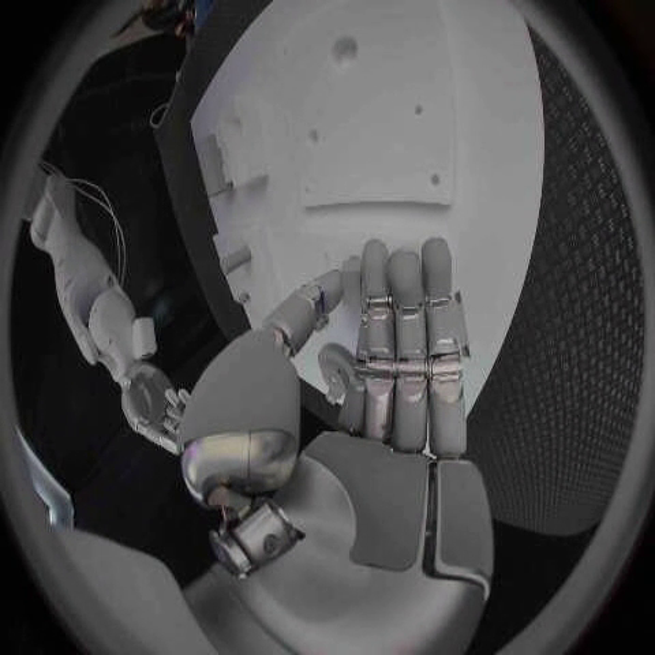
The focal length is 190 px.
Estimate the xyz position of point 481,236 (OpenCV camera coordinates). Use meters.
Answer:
(0.085, -0.040, 0.078)

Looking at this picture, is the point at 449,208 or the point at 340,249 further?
the point at 340,249

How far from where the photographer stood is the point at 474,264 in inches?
3.45

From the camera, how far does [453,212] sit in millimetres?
83

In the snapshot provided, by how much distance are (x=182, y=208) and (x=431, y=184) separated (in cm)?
52.4

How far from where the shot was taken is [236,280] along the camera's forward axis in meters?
0.259

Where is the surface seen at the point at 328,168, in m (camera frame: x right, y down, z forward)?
(-0.001, -0.086, 0.108)

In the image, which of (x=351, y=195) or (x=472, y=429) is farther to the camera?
(x=472, y=429)

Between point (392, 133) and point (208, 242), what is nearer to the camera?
point (392, 133)

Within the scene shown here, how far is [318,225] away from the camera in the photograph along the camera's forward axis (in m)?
0.143

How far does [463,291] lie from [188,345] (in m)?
1.482

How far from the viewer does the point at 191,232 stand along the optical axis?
0.358 meters

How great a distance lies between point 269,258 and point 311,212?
7.8cm

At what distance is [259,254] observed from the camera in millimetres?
193

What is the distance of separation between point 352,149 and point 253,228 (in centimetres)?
13.3

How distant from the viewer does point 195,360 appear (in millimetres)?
1118

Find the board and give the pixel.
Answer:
(410, 82)

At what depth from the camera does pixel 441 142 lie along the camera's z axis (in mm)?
65
